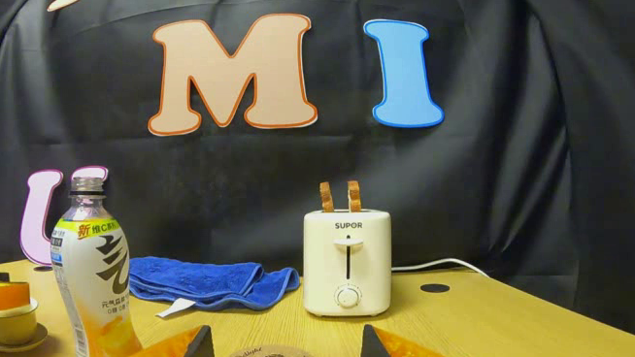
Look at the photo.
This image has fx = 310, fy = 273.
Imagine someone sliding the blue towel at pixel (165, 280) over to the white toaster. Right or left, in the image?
Right

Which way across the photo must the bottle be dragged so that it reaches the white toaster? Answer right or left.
Right

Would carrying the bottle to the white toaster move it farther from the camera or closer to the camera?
Farther

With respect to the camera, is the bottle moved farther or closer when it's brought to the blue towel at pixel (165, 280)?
Farther

